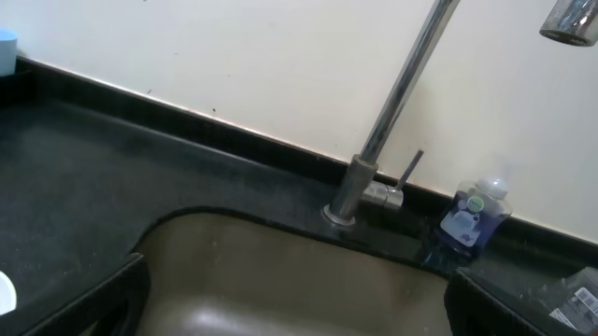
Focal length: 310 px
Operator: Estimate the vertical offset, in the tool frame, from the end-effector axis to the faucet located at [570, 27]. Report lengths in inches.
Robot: The TCP, moving up or down in the gripper frame to center on the faucet located at [570, 27], needs to go 2.5 in up.
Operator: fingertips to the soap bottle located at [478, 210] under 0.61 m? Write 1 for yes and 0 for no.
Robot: 1
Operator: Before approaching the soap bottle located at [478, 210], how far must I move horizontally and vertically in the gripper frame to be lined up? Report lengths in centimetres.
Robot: Aligning the claw with the soap bottle located at [478, 210] in the gripper's own frame takes 25.4 cm to the right and 18.1 cm down.
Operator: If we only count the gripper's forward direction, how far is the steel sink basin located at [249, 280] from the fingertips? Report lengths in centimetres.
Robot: The gripper's remaining advance to be level with the steel sink basin located at [249, 280] is 21.7 cm.
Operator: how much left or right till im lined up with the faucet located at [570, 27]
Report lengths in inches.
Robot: Measured sideways from the fingers, the position of the faucet located at [570, 27] is 7.5 in to the right.
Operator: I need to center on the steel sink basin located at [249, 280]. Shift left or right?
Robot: In the photo, the steel sink basin located at [249, 280] is found to the left of the gripper.
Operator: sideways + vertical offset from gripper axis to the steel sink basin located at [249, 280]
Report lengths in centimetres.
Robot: The sideways and vertical offset from the gripper's axis to the steel sink basin located at [249, 280] is 6.8 cm to the left and 24.3 cm down.
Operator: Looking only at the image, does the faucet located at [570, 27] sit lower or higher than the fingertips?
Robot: In the image, the faucet located at [570, 27] appears higher than the fingertips.
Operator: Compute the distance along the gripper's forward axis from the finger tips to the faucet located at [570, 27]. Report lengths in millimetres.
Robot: Projected onto the approach axis, the distance from the fingertips to the faucet located at [570, 27] comes to 174 mm.
